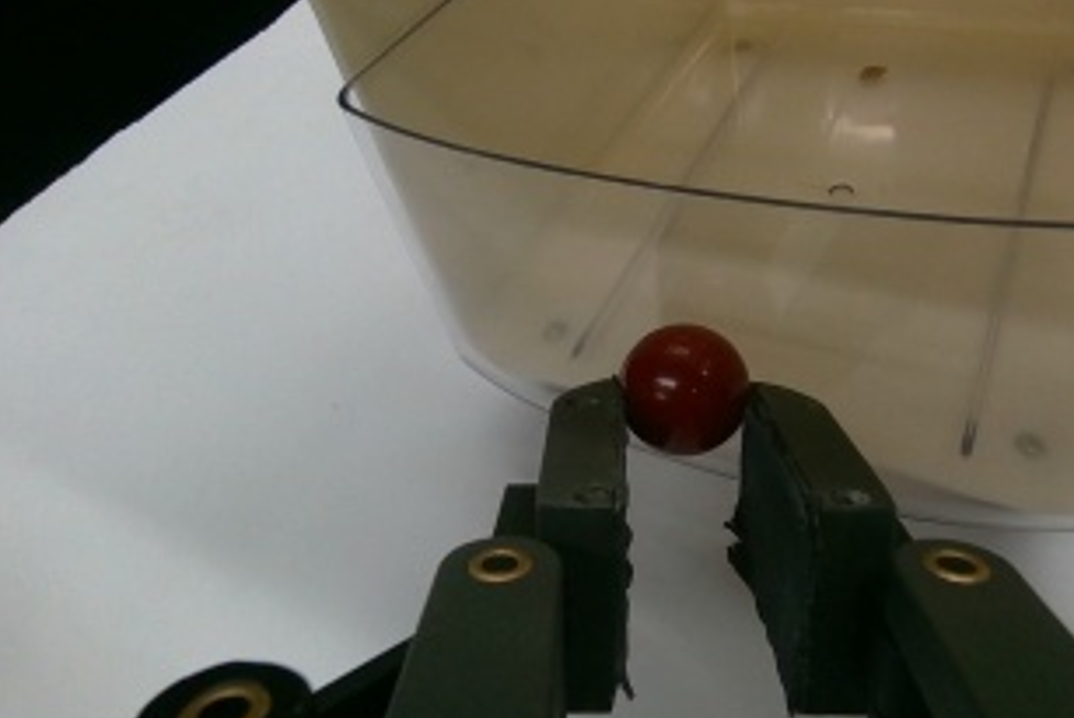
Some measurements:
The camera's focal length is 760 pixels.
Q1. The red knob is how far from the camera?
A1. roughly 10.2 centimeters

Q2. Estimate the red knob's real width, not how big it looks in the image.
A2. roughly 1.8 centimeters

